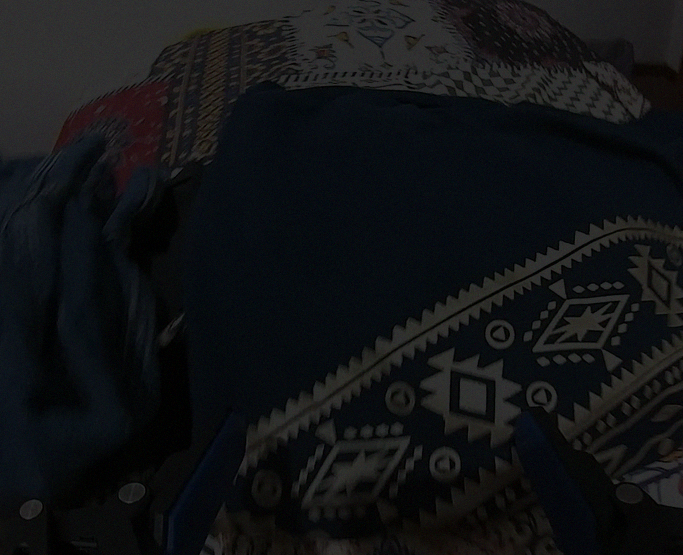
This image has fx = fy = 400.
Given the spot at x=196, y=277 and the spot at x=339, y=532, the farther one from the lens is the spot at x=196, y=277.
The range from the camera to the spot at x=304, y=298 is 0.149 meters.
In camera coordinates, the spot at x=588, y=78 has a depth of 0.385 meters.
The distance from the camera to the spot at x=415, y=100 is 0.207 meters.
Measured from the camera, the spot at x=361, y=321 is 0.142 meters away.
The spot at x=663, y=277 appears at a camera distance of 0.131 meters.
